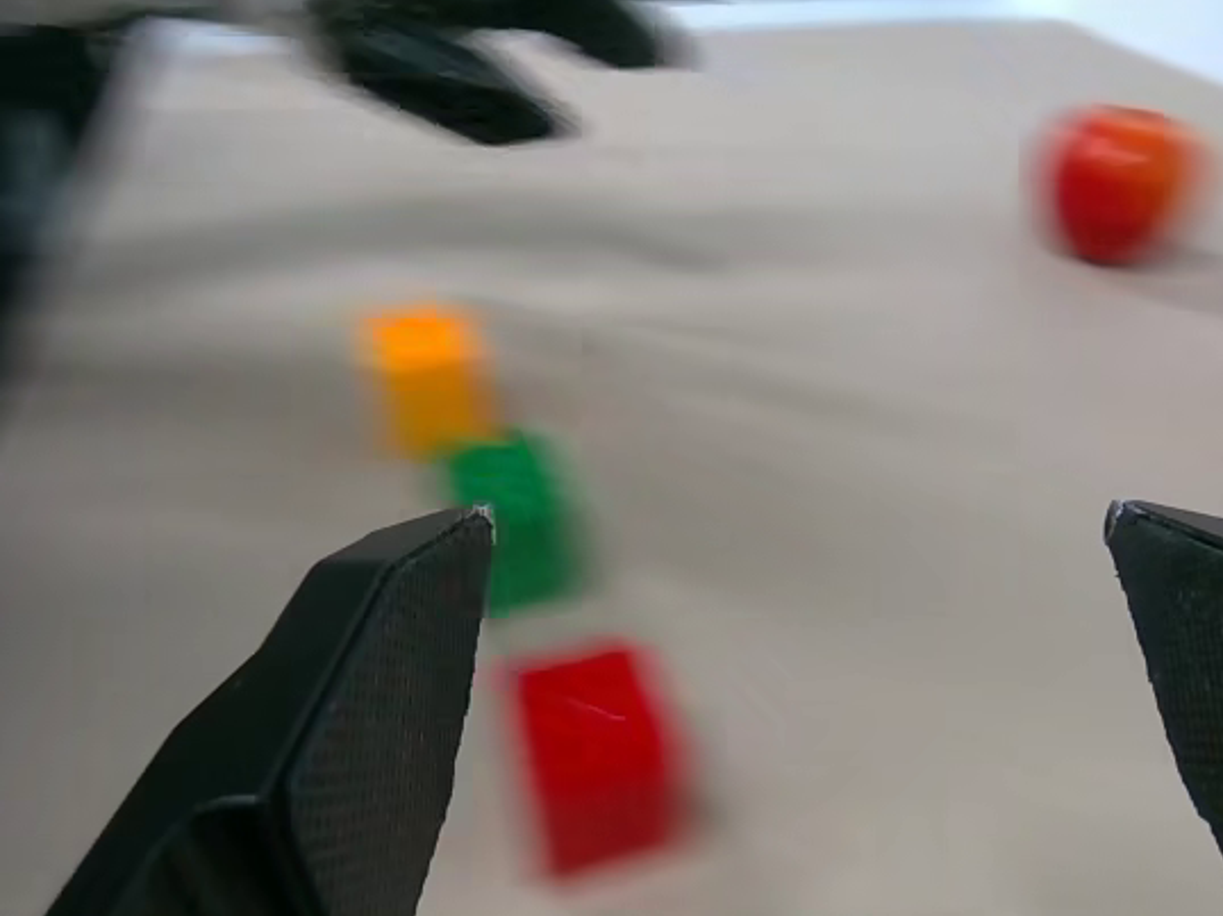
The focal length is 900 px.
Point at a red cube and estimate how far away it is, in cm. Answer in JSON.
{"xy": [603, 764], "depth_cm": 16.5}
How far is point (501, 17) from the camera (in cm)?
30.2
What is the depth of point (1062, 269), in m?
0.42
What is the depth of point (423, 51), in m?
0.28
